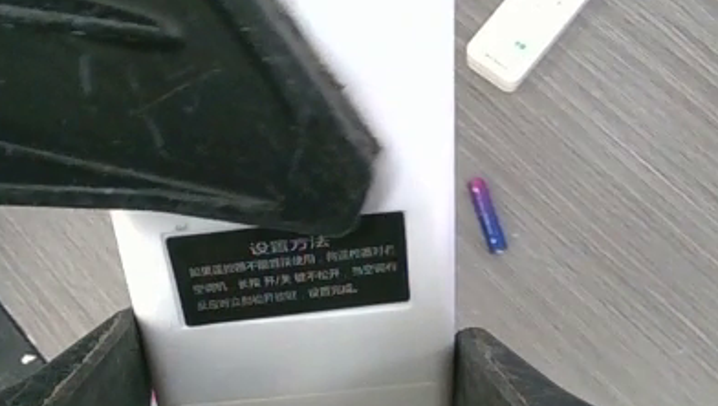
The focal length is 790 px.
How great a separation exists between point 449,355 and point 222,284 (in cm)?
4.1

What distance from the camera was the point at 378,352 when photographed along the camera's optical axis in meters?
0.13

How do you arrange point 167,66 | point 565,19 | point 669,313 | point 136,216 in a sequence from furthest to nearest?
point 565,19, point 669,313, point 136,216, point 167,66

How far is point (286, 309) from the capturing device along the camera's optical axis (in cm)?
12.8

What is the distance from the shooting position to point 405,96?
116mm

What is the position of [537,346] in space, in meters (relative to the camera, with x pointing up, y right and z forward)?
(-0.079, 0.097, 0.435)

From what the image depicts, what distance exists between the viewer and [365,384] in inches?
5.34

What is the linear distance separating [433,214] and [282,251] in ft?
0.08

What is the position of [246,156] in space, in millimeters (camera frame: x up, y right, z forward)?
(6, -15, 106)

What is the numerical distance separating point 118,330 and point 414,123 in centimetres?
5.8

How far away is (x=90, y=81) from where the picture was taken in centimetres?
9.8

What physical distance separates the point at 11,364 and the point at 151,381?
14.84 inches

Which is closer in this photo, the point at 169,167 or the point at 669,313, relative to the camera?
the point at 169,167

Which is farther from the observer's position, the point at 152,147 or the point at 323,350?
the point at 323,350

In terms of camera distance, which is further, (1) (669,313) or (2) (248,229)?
(1) (669,313)

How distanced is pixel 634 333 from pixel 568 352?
3.6cm

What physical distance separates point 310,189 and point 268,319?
0.03 m

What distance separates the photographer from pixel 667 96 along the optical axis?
46.5cm

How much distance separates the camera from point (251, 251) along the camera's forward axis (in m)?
0.12

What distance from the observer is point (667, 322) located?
0.43 metres

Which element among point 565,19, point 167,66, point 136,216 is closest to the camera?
point 167,66

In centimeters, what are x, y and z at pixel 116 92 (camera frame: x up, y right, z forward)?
(1.4, -3.1, 10.0)

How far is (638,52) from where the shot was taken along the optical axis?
0.47 meters
